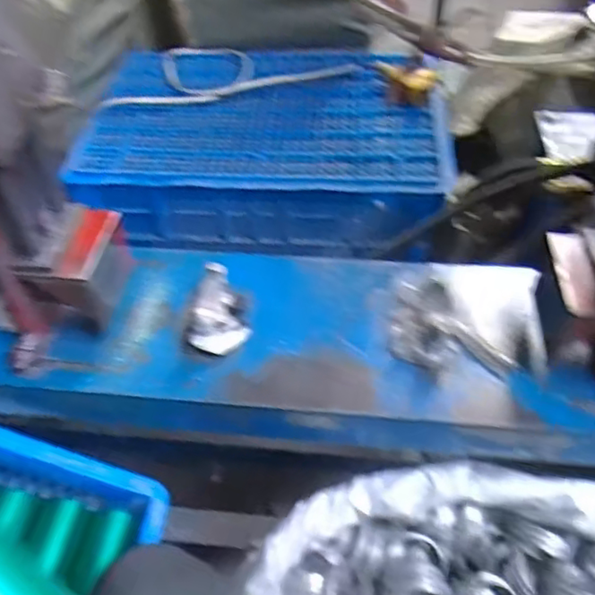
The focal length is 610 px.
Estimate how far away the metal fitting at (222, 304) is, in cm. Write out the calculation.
Opposite edges: (217, 262), (217, 356)
Physical size ≈ 9.2 cm
Size in pixels = 356 - 262 = 94 px
Depth = focal length · physical size / size in pixels = 610 · 9.2 / 94 = 59.7 cm
